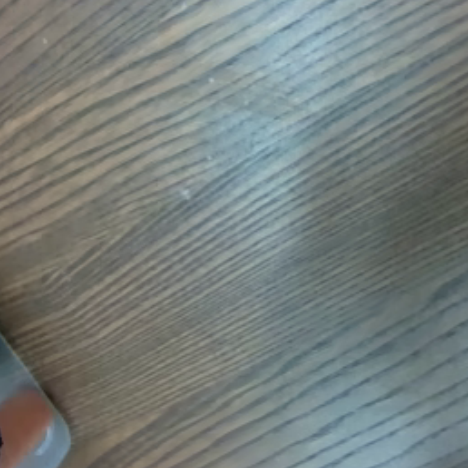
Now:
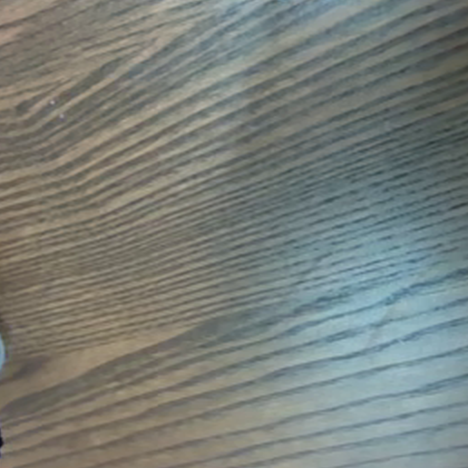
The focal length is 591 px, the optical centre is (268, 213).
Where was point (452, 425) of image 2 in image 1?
[344, 457]
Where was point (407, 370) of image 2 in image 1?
[305, 419]
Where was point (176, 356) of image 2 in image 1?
[153, 438]
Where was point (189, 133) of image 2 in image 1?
[146, 280]
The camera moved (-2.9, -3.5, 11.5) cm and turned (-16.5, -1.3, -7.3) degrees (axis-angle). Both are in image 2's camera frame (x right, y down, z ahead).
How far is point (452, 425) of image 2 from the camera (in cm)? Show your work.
Match in image 1: (344, 457)
Lens distortion: small
Without the rotation = (344, 457) rotated by (16.5, 1.3, 7.3) degrees = (333, 283)
Parallax in y = 283 - 425 = -142 px
Pixels from centre = 283 - 213 = 70 px
Depth = (focal length * move down - pixels from centre * move ahead) / parallax = (591 * (-3.5) - 70 * 11.5) / (-142) = (-2068.5 - 805) / (-142) = -2873.5 / (-142) = 20.2 cm
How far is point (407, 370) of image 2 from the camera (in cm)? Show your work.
Match in image 1: (305, 419)
Lens distortion: small
Without the rotation = (305, 419) rotated by (16.5, 1.3, 7.3) degrees = (302, 245)
Parallax in y = 245 - 370 = -125 px
Pixels from centre = 245 - 213 = 32 px
Depth = (focal length * move down - pixels from centre * move ahead) / parallax = (591 * (-3.5) - 32 * 11.5) / (-125) = (-2068.5 - 368) / (-125) = -2436.5 / (-125) = 19.5 cm
